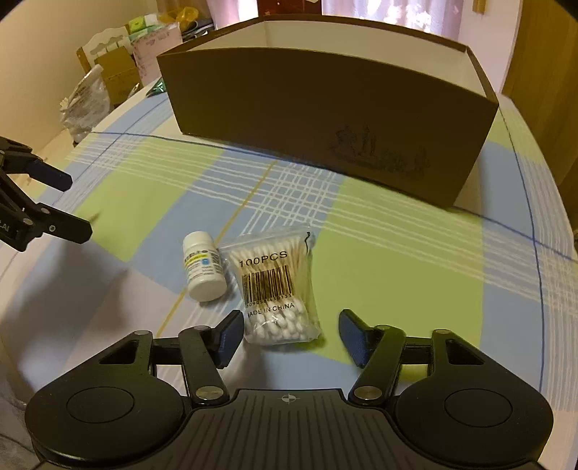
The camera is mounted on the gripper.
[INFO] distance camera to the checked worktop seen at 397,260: 19.8cm.
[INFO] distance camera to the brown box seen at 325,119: 21.4cm.
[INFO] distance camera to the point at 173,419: 4.5cm.
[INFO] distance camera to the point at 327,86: 18.6cm.
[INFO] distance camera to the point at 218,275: 17.2cm.
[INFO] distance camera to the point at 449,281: 18.4cm.
